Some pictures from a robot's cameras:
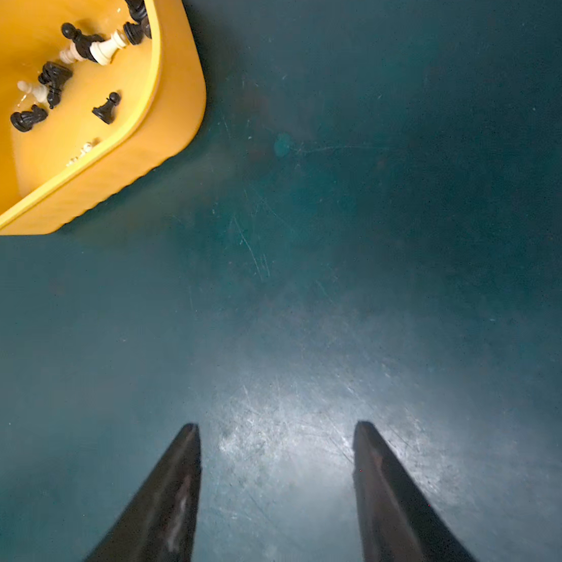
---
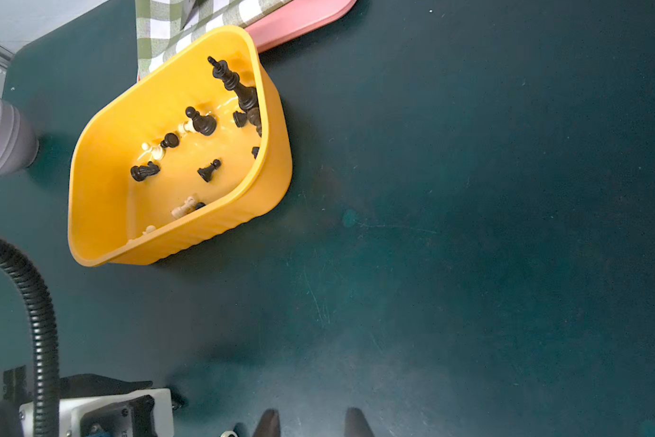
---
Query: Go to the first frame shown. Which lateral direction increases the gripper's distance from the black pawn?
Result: right
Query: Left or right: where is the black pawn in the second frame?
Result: left
